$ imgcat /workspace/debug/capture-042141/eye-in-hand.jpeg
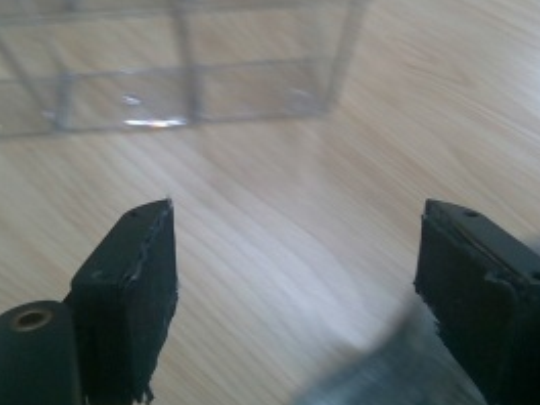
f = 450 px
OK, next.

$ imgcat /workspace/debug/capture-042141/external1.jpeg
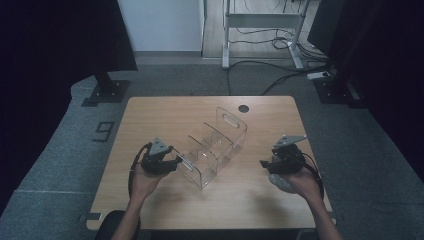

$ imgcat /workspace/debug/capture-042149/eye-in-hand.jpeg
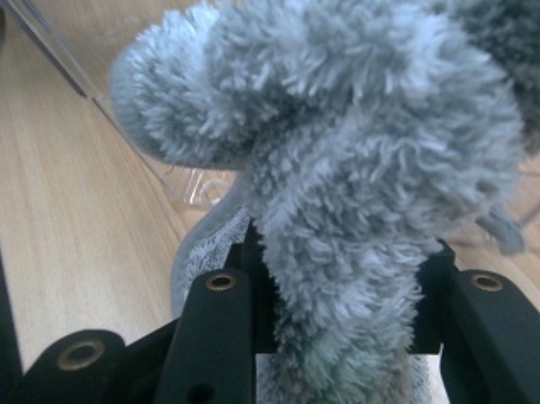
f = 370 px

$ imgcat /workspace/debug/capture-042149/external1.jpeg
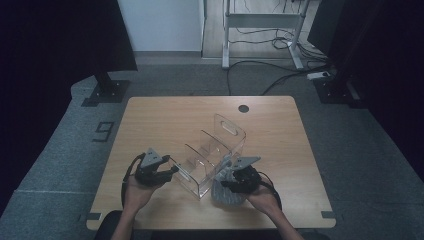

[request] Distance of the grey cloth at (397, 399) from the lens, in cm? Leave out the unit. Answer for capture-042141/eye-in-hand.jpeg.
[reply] 20.1
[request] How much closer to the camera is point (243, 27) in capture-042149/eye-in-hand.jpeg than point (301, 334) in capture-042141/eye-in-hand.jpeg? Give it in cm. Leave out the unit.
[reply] 15.1
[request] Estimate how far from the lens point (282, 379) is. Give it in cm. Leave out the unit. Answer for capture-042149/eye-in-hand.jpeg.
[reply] 7.9
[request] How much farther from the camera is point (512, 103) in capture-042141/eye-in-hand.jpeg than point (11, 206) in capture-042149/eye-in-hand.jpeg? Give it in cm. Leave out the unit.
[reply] 6.3
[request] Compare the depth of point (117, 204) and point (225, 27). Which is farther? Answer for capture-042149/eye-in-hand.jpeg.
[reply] point (117, 204)
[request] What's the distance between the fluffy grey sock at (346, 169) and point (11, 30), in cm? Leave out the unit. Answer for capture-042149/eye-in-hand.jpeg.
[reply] 34.9
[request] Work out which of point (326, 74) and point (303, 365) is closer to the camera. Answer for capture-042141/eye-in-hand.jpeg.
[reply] point (303, 365)
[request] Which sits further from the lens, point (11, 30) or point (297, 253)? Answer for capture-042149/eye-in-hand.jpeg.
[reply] point (11, 30)
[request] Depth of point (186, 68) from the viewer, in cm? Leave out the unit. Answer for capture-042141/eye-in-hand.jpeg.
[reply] 27.9
